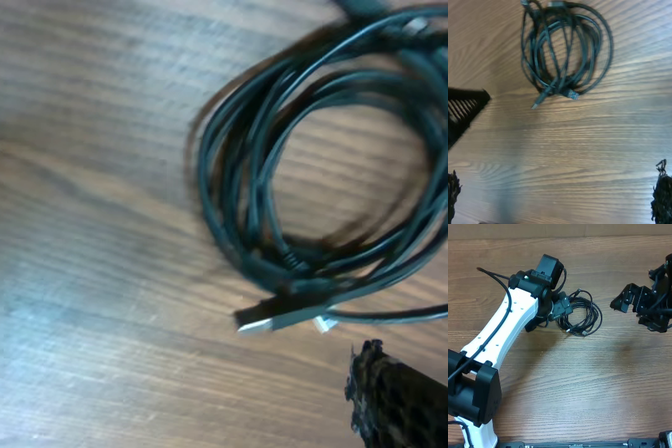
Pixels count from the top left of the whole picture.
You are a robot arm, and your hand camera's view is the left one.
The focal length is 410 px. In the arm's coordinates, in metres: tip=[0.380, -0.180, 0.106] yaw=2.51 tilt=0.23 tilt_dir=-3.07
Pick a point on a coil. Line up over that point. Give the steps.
Coil: at (235, 204)
Going straight down, the gripper lands at: (122, 225)
Error right in the image: about 0.057 m
Error up in the image: about 0.009 m
Image right, in the arm's axes = (cos(yaw), sin(yaw)) = (cos(2.51), sin(2.51)) = (-0.807, 0.590)
Image up, in the arm's axes = (-sin(yaw), cos(yaw)) = (-0.590, -0.807)
Move = error right * image right + error up * image up = 0.057 * (-0.807, 0.590) + 0.009 * (-0.590, -0.807) = (-0.051, 0.026) m
New position = tip + move = (0.380, -0.180) + (-0.051, 0.026) = (0.329, -0.154) m
Distance to move = sqrt((-0.051)^2 + 0.026^2) = 0.057 m
Already lined up (within 0.02 m)? 0.057 >= 0.02, so no
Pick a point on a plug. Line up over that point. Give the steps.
Plug: at (275, 320)
Going straight down, the gripper lands at: (122, 225)
Error right in the image: about 0.057 m
Error up in the image: about -0.026 m
Image right, in the arm's axes = (cos(yaw), sin(yaw)) = (cos(2.51), sin(2.51)) = (-0.807, 0.590)
Image up, in the arm's axes = (-sin(yaw), cos(yaw)) = (-0.590, -0.807)
Move = error right * image right + error up * image up = 0.057 * (-0.807, 0.590) + (-0.026) * (-0.590, -0.807) = (-0.031, 0.055) m
New position = tip + move = (0.380, -0.180) + (-0.031, 0.055) = (0.349, -0.125) m
Distance to move = sqrt((-0.031)^2 + 0.055^2) = 0.063 m
Already lined up (within 0.02 m)? 0.063 >= 0.02, so no
